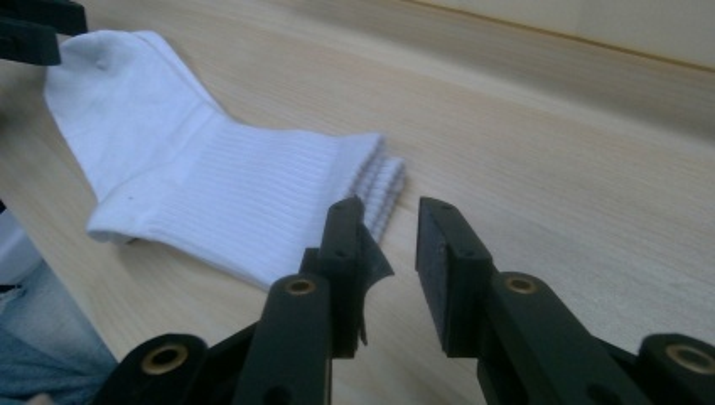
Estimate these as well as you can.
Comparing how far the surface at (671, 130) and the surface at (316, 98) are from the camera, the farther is the surface at (316, 98).
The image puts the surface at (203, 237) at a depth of 171 millimeters.
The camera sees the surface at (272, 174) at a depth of 174 millimeters.
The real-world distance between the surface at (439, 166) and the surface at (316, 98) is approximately 80 millimeters.
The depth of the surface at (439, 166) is 158 millimeters.
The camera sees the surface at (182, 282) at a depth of 173 millimeters.
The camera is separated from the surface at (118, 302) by 180 millimeters.
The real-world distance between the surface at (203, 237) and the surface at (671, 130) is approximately 197 millimeters.
